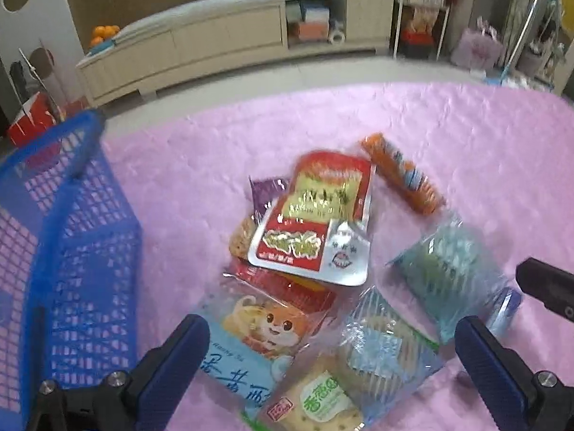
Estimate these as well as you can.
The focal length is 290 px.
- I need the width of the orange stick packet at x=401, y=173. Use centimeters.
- ~3.1 centimetres
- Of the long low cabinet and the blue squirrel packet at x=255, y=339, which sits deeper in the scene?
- The long low cabinet
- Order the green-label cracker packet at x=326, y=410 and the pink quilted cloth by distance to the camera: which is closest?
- The green-label cracker packet
